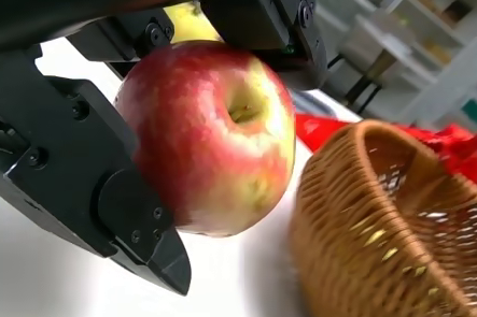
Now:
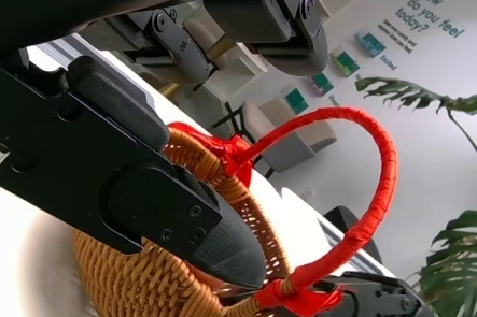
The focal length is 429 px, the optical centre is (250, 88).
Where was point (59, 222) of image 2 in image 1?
[272, 241]
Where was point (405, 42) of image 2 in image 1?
out of view
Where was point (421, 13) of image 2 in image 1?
out of view
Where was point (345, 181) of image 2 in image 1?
out of view
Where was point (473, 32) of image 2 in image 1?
out of view
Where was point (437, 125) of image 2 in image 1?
out of view
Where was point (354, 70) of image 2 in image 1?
out of view
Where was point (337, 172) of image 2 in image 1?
out of view
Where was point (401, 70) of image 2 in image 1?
out of view
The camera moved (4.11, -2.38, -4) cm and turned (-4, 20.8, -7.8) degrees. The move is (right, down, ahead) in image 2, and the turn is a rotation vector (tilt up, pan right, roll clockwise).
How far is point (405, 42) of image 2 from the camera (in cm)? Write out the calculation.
Match in image 1: out of view, so can't triangulate
Depth by eye ≈ 328.3 cm
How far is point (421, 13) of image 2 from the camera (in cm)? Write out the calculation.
Match in image 1: out of view, so can't triangulate
Depth by eye ≈ 335.1 cm
